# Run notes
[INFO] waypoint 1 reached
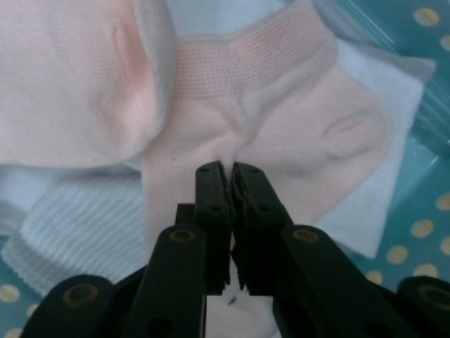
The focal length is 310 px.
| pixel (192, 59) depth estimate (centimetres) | 10.5 |
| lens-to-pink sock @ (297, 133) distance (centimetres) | 11.2 |
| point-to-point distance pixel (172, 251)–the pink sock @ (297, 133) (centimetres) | 6.7 |
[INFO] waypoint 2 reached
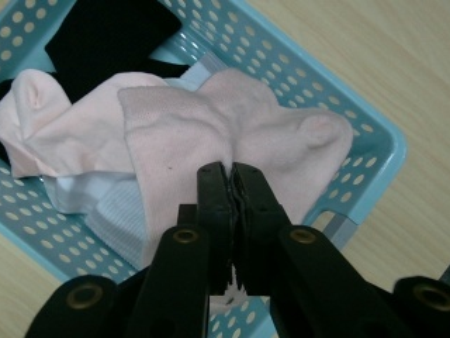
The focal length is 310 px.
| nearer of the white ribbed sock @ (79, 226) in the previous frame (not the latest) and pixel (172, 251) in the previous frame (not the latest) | pixel (172, 251) in the previous frame (not the latest) |
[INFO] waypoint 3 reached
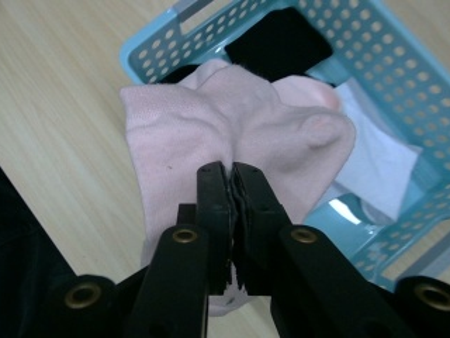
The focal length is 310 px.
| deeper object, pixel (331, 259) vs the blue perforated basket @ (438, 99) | blue perforated basket @ (438, 99) |
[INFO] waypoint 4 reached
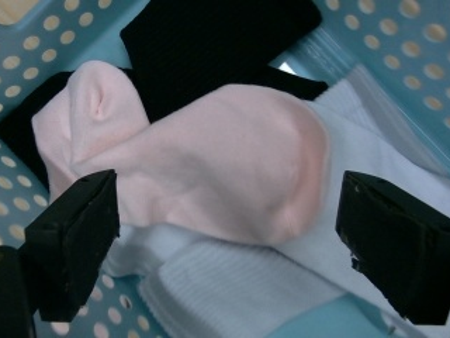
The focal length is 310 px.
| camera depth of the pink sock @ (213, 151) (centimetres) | 13.8 |
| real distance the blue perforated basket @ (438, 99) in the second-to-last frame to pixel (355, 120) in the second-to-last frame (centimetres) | 6.8 |
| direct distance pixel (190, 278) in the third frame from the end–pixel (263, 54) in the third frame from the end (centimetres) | 19.7 |
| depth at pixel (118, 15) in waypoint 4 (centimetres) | 18.3 |
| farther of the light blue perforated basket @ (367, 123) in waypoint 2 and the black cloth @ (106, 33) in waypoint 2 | black cloth |
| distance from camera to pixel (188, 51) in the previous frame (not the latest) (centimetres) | 31.2 |
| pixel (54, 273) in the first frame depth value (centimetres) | 13.0 |
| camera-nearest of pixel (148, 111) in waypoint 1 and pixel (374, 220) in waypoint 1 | pixel (148, 111) in waypoint 1 |
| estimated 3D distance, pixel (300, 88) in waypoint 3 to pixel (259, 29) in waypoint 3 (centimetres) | 8.8 |
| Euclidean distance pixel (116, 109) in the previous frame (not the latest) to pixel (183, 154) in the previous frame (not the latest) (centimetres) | 21.8 |
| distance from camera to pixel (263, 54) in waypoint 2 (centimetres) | 22.3 |
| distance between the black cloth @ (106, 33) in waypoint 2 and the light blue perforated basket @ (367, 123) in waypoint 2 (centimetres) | 21.4 |
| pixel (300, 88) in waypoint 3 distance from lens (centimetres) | 29.1 |
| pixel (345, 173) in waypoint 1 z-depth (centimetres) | 12.5 |
